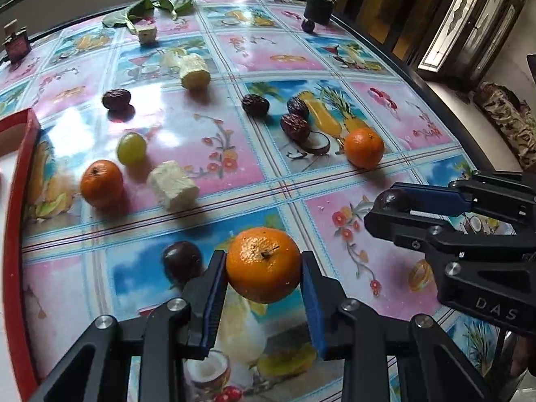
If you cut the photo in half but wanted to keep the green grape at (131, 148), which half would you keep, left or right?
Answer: left
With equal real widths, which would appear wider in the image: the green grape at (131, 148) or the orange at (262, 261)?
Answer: the orange
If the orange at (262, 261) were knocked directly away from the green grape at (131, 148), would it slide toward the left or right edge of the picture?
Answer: right
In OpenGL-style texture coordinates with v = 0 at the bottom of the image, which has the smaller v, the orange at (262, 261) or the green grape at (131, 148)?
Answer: the orange
